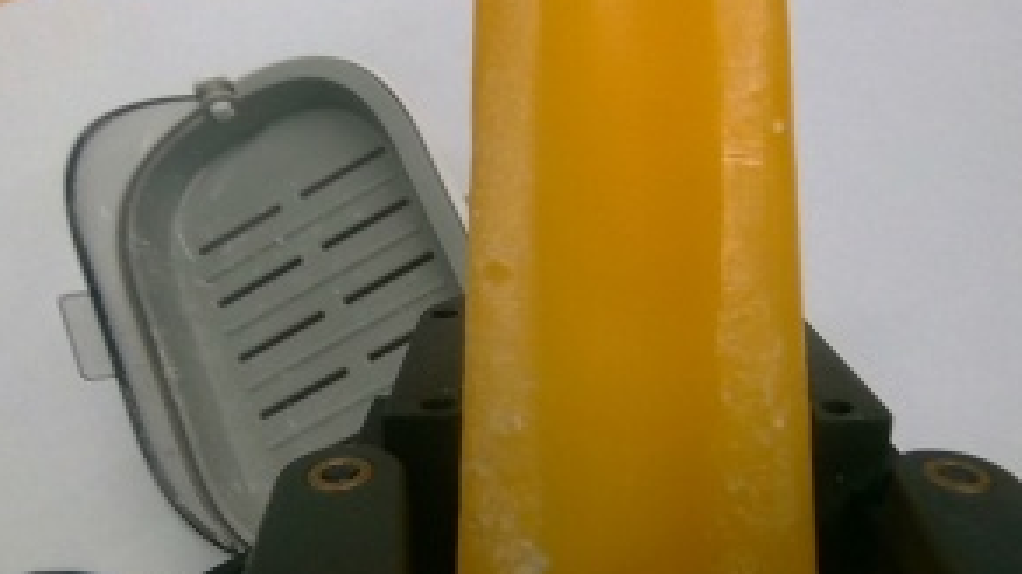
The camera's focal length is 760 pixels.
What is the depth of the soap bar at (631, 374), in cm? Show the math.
Actual size: about 3.3 cm
Edges: (467, 374), (803, 374)
Apparent size = 803 - 467 = 336 px
Distance from the camera = focal length * actual size / apparent size = 760 * 3.3 / 336 = 7.5 cm
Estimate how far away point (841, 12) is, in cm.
26.5
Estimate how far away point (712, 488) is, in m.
0.072
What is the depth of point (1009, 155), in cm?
25.3
